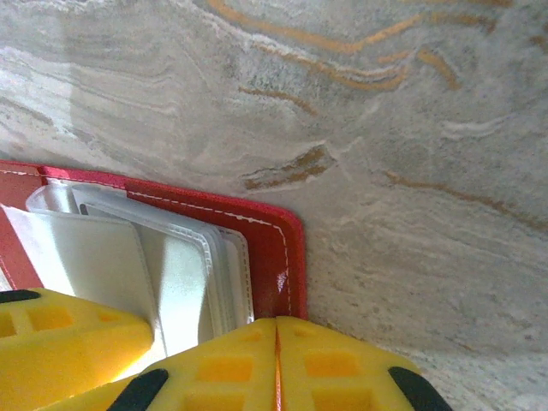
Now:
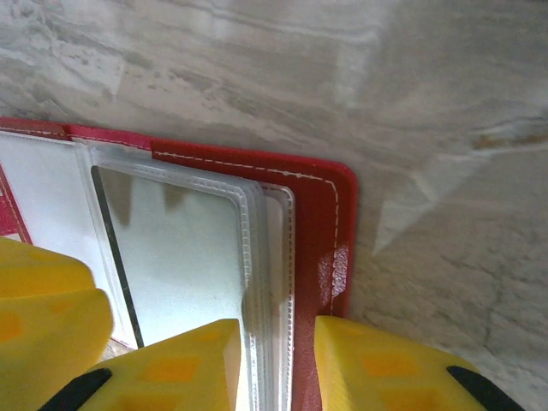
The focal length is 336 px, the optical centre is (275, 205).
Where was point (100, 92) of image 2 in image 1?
[22, 140]
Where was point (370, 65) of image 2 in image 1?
[177, 129]
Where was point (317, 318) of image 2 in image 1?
on the gripper
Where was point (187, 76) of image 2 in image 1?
[75, 131]
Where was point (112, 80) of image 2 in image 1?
[27, 132]
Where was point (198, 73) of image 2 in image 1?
[81, 129]
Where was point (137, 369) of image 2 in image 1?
on the gripper
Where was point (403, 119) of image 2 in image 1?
[204, 167]
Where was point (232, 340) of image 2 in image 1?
moved
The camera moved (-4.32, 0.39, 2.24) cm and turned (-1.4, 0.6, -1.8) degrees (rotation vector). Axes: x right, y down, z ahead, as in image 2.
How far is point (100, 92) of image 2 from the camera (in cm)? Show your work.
Same point in image 1: (22, 140)
Lens distortion: small
Without the rotation = (22, 140) rotated by (1.4, -0.6, 1.8) degrees = (17, 123)
Shift in x = 17 − 100 = -83 px
Pixels from centre = 17 − 275 = -258 px
Depth = (focal length × move right − pixels from centre × move ahead) / shift = (336 × (-4.32) − (-258) × 2.24) / (-83) = (-1451.52 − (-577.92)) / (-83) = -873.6 / (-83) = 10.5 cm
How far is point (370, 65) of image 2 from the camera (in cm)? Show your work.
Same point in image 1: (177, 129)
Lens distortion: small
Without the rotation = (177, 129) rotated by (1.4, -0.6, 1.8) degrees = (175, 117)
Shift in x = 175 − 370 = -195 px
Pixels from centre = 175 − 275 = -100 px
Depth = (focal length × move right − pixels from centre × move ahead) / shift = (336 × (-4.32) − (-100) × 2.24) / (-195) = (-1451.52 − (-224)) / (-195) = -1227.52 / (-195) = 6.3 cm
